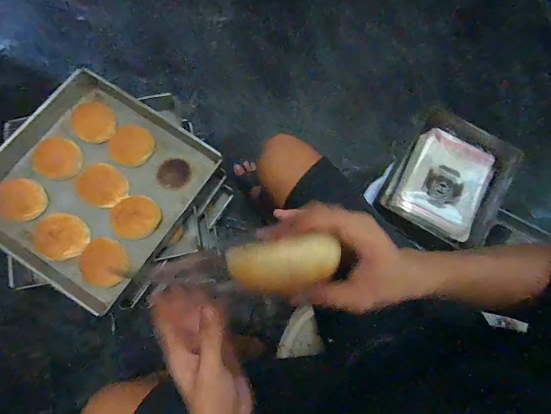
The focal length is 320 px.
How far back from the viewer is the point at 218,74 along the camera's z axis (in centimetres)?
123.7

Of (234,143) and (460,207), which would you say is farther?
(234,143)

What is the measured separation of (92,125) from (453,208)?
2.741 ft

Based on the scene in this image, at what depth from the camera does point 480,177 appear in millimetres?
678

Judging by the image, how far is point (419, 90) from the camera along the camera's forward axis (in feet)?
2.417

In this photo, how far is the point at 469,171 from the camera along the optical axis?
2.218 ft

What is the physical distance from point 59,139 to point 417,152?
814 millimetres

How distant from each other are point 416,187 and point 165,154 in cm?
60.3

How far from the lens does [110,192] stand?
2.320 feet

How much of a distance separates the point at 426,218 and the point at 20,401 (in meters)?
0.955

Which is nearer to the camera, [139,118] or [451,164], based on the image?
[451,164]

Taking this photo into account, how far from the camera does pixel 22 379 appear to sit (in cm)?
70.4

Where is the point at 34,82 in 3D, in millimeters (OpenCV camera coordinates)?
(-890, -458, 1186)

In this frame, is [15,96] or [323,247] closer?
[323,247]

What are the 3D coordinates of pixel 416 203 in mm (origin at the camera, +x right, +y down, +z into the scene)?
(294, -6, 656)

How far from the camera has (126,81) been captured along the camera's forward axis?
1.198m

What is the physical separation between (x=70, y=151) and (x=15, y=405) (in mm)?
563

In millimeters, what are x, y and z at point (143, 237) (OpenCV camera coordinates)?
(-295, 69, 708)

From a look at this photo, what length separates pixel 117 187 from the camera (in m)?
0.716

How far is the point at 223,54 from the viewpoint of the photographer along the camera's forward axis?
1.201m

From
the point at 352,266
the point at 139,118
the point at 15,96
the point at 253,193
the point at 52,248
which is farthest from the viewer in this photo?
the point at 15,96

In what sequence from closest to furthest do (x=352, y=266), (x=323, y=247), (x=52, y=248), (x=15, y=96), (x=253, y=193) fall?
(x=323, y=247) < (x=352, y=266) < (x=52, y=248) < (x=253, y=193) < (x=15, y=96)

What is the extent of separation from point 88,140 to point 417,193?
2.480ft
